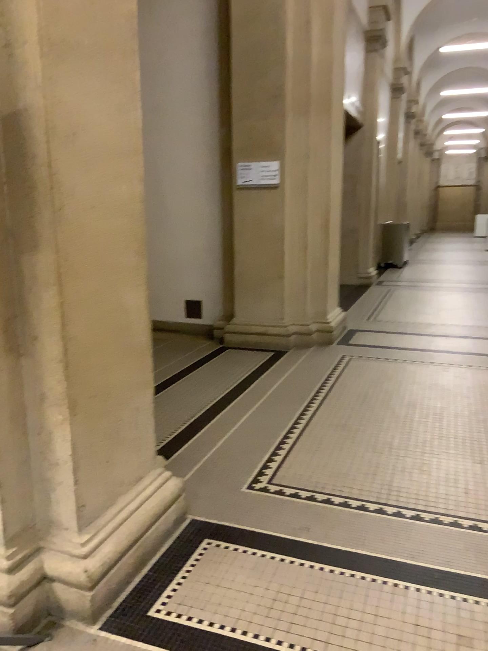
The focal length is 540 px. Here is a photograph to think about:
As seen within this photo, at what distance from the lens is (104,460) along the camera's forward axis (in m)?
2.00

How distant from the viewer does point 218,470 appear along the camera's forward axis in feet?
9.51

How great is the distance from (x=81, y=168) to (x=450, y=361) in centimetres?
403

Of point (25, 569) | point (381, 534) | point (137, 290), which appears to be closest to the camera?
point (25, 569)

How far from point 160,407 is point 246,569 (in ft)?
6.24

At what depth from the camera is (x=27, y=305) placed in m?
1.74

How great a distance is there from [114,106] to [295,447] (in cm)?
209

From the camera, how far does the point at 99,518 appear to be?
1979 millimetres

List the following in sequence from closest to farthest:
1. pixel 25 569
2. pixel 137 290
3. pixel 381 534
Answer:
pixel 25 569 < pixel 137 290 < pixel 381 534

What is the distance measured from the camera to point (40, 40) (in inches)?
62.8

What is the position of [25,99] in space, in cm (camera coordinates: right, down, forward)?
(-65, -66, 160)

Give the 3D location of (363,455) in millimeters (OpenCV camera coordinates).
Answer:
(668, 742, 3062)

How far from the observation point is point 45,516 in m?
1.92

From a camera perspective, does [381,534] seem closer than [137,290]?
No

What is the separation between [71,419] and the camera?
5.97 feet

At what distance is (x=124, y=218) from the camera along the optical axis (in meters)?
2.02

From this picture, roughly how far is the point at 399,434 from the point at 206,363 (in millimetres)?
2136

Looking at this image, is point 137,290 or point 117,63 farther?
point 137,290

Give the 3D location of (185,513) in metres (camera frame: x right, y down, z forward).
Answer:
(-0.27, 0.87, 2.48)

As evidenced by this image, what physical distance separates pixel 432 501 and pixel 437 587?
619 millimetres

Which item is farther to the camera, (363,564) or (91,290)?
(363,564)

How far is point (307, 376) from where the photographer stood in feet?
14.8

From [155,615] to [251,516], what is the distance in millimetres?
701
